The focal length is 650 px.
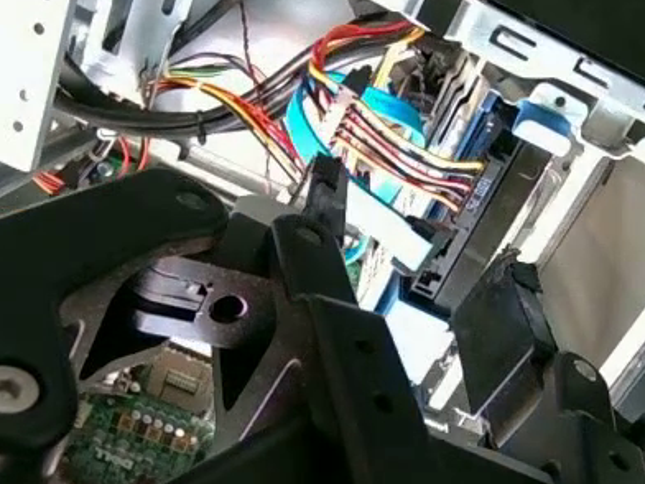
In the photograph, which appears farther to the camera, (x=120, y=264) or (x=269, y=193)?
(x=269, y=193)

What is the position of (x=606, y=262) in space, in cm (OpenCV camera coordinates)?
(13.1, 0.9, 29.1)

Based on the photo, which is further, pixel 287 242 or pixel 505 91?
pixel 505 91

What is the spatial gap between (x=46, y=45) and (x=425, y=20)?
10.9cm

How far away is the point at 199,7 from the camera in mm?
344

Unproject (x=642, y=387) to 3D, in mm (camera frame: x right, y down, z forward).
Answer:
(104, 47, 201)

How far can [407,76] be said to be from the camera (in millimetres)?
320

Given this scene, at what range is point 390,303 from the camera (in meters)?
0.225

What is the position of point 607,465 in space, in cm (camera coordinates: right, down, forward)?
(4.1, 3.2, 8.8)

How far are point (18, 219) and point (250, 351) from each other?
42 mm

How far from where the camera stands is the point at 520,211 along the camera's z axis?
209 millimetres

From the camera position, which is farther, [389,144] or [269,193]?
[269,193]

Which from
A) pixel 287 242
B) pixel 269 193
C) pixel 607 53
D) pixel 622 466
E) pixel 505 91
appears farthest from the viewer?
pixel 269 193

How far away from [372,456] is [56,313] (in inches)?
1.59

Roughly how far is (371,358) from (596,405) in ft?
0.167

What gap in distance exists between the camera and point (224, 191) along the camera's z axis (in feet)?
1.239

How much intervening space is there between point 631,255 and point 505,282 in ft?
0.474

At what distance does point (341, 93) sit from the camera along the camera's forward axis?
0.189 metres

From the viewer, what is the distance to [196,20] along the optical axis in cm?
34.6

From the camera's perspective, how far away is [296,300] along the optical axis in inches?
3.79

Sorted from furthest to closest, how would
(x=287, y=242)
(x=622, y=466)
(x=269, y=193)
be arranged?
(x=269, y=193)
(x=287, y=242)
(x=622, y=466)

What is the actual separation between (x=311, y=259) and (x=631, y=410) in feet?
0.491

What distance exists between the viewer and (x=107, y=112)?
0.915ft
